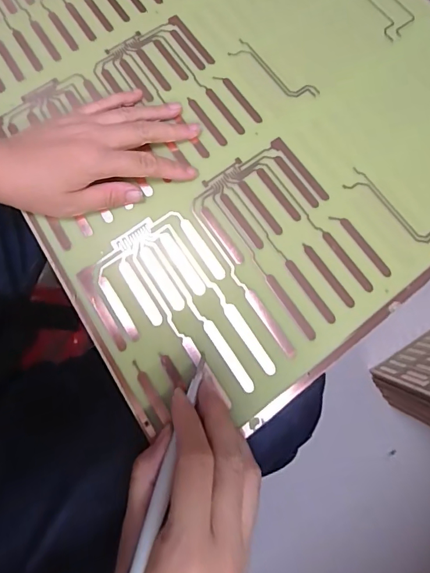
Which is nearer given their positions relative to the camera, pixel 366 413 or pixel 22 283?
pixel 22 283

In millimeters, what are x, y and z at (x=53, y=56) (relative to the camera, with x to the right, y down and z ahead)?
(-151, -212, 328)

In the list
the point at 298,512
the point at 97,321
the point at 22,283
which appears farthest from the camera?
the point at 298,512

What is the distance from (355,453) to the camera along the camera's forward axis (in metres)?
0.816

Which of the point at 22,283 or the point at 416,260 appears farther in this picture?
the point at 22,283

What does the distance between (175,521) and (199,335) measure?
105 millimetres

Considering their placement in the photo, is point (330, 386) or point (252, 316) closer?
point (252, 316)

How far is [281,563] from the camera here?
795 millimetres

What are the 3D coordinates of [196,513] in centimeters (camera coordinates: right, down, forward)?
(-1.1, 10.8, 26.2)

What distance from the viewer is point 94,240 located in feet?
1.067

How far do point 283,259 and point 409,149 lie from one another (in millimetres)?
148

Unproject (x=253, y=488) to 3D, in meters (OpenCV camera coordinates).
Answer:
(0.021, 0.104, 0.282)

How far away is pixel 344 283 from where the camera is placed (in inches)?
12.94

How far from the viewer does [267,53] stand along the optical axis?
335 mm

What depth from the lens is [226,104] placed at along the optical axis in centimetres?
33.5

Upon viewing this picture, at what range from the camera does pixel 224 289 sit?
1.068 feet

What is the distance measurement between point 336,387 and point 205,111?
646 millimetres

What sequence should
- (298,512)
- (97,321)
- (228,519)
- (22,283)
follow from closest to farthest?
(228,519)
(97,321)
(22,283)
(298,512)

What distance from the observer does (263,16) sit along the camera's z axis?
336mm

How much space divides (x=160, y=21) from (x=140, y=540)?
38.3cm

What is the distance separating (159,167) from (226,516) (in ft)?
0.706

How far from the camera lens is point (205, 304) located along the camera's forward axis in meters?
0.323

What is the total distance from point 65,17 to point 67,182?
0.186 metres
